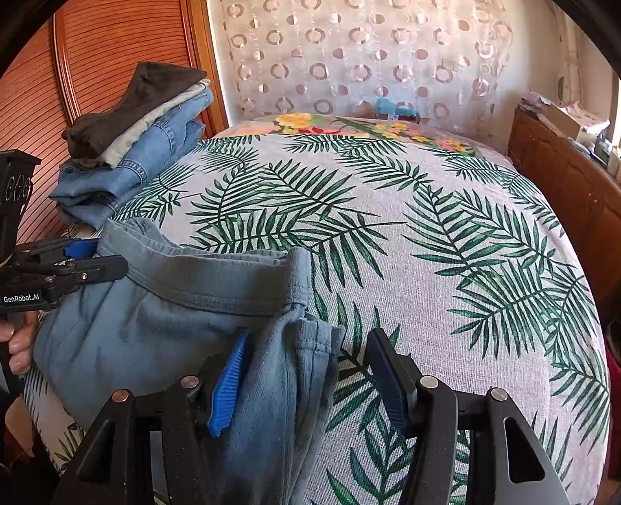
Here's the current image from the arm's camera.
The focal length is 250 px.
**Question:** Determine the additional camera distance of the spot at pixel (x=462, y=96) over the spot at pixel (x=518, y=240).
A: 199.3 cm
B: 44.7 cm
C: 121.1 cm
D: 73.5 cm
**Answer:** C

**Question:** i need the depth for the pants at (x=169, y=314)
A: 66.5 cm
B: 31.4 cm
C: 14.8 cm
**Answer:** C

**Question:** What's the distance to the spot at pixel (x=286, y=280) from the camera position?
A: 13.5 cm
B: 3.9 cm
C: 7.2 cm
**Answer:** A

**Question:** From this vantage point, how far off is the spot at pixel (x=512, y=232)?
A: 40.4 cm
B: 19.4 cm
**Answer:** B

